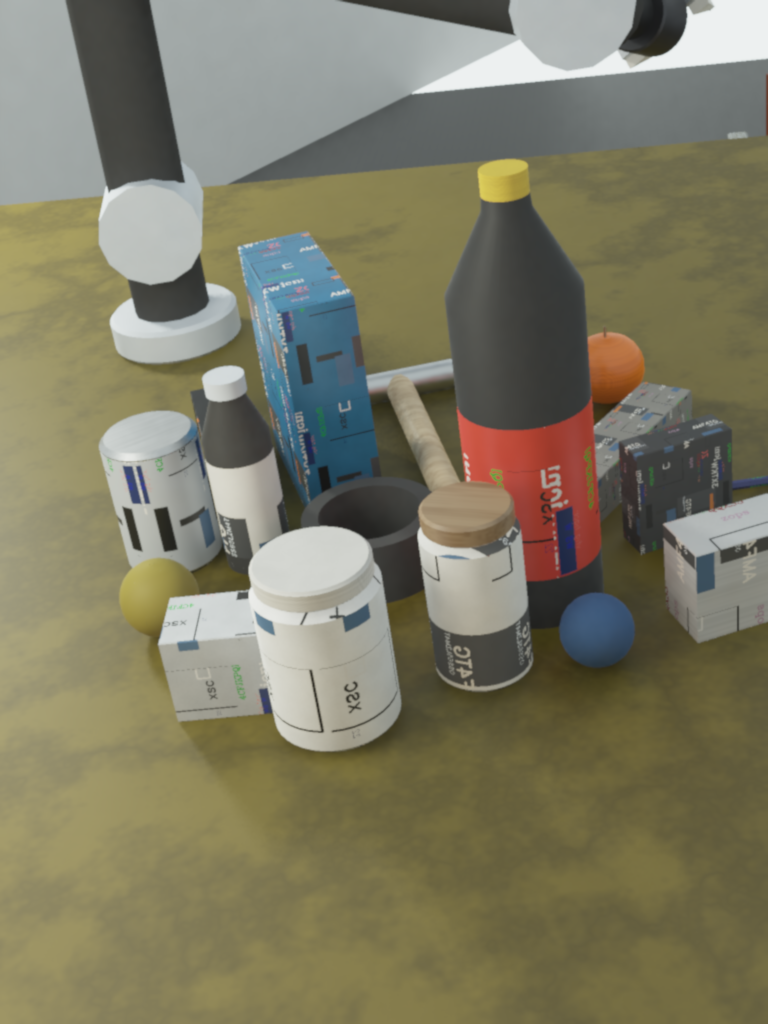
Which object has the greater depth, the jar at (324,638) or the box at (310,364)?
box
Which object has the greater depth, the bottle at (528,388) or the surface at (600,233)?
surface at (600,233)
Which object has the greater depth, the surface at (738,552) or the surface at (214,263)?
surface at (214,263)
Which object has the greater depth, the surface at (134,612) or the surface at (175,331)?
surface at (175,331)
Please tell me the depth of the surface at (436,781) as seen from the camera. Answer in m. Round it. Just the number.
0.89
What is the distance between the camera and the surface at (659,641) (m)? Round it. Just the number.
0.98
